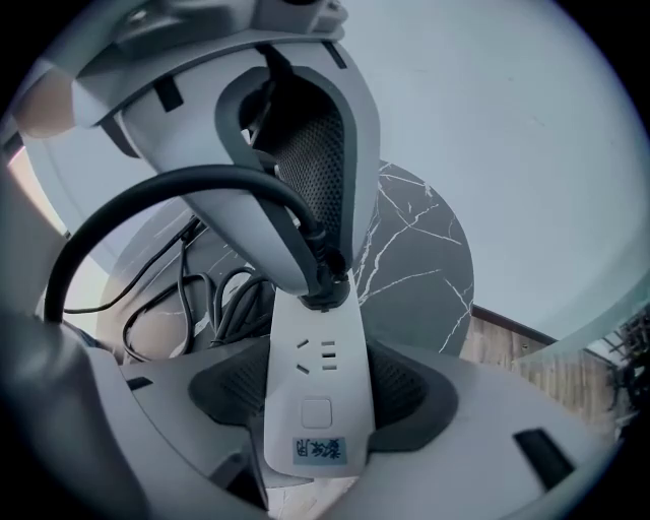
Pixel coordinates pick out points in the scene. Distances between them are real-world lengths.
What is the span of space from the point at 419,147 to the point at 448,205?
0.319 meters

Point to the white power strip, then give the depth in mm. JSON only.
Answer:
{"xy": [313, 361], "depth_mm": 60}

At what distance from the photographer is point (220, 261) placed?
0.163 metres

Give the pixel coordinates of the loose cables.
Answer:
[208,296]

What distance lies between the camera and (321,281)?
0.090 metres

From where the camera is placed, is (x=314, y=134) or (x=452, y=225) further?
(x=452, y=225)

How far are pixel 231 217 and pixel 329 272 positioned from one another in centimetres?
6.1

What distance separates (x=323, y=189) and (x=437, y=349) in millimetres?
135

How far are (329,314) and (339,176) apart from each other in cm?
6.9

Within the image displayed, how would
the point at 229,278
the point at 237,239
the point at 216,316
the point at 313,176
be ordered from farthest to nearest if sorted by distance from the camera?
the point at 229,278 → the point at 216,316 → the point at 313,176 → the point at 237,239

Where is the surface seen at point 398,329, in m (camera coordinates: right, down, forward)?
(0.057, 0.051, 0.103)

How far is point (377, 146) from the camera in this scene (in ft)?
0.232

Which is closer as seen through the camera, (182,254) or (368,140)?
(368,140)

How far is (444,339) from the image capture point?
0.304 feet

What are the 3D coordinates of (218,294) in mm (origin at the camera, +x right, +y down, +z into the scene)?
(-92, 28, 118)

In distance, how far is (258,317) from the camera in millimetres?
117

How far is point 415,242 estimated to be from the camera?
0.159m

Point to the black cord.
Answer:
(133, 202)

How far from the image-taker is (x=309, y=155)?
75 millimetres

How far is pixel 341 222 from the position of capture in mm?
77
